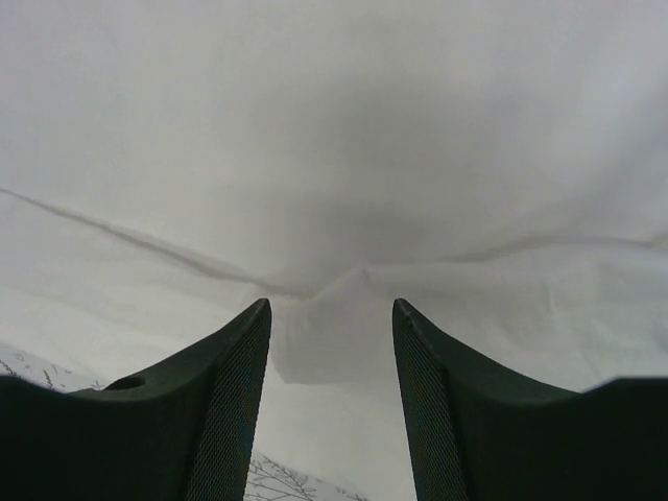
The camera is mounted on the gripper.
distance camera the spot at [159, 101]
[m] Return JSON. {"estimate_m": 0.208}
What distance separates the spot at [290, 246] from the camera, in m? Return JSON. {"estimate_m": 0.210}
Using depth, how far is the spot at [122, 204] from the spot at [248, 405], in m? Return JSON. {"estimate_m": 0.169}
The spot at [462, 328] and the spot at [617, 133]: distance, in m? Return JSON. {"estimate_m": 0.104}
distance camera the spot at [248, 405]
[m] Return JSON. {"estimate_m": 0.110}
